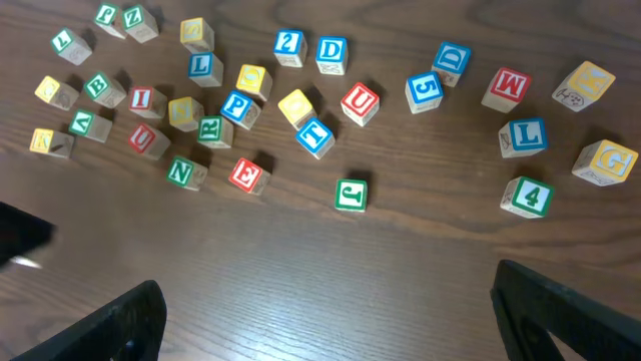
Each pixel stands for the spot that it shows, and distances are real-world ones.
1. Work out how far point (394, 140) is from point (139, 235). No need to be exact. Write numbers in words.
thirty-three centimetres
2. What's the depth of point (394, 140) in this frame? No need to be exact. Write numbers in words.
thirty-six centimetres
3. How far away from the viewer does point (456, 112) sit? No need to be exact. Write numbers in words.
thirty-five centimetres
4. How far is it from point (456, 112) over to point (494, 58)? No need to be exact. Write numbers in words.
seven centimetres
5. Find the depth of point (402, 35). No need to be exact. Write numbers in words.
thirty-eight centimetres
